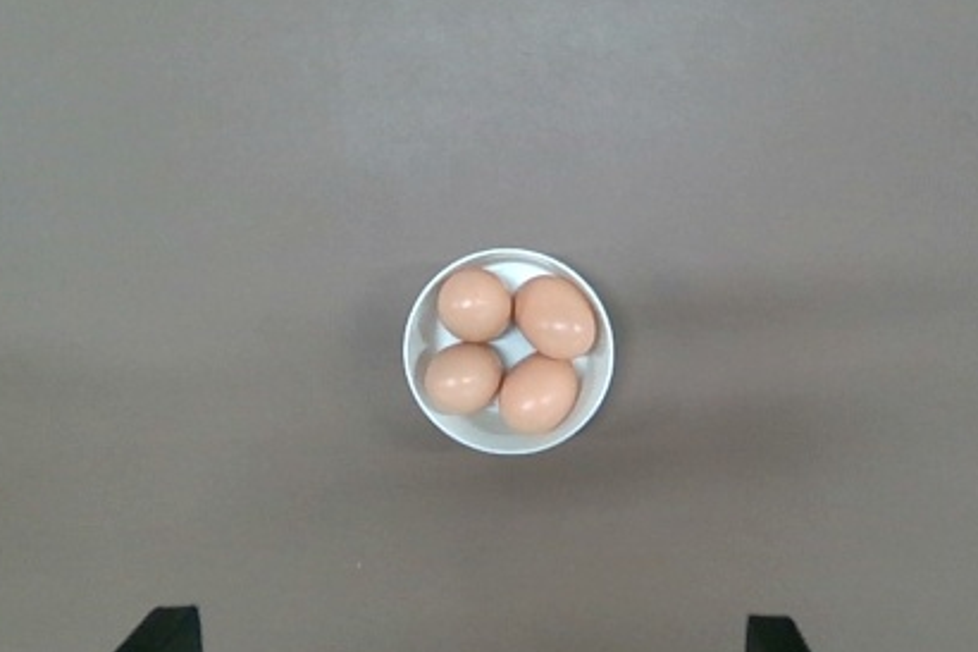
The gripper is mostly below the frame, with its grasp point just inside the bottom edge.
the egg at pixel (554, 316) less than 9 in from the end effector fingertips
No
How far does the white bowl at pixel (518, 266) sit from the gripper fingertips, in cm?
39.5 cm
